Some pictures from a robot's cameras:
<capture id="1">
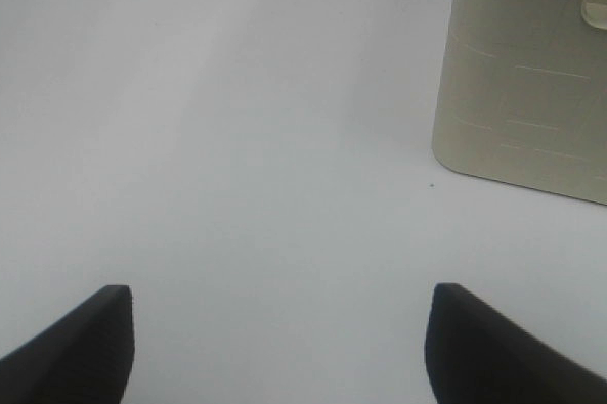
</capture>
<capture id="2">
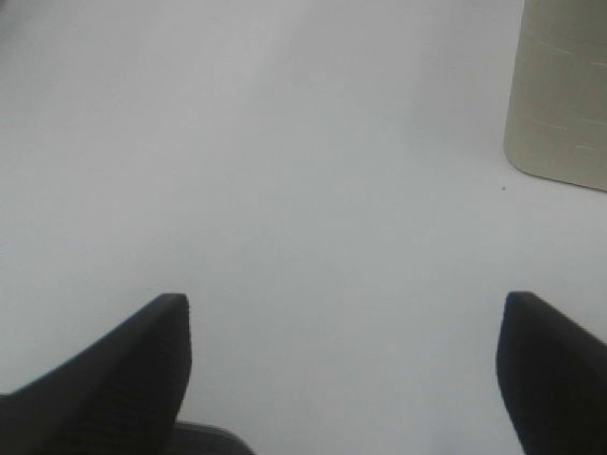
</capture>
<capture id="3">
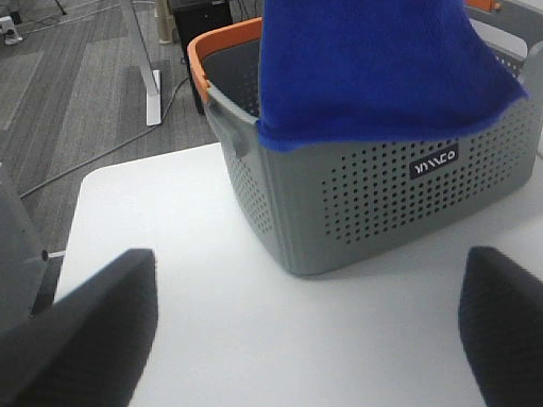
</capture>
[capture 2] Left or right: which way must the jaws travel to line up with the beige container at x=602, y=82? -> Right
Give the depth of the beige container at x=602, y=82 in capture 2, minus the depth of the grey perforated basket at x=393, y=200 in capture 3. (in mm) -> -163 mm
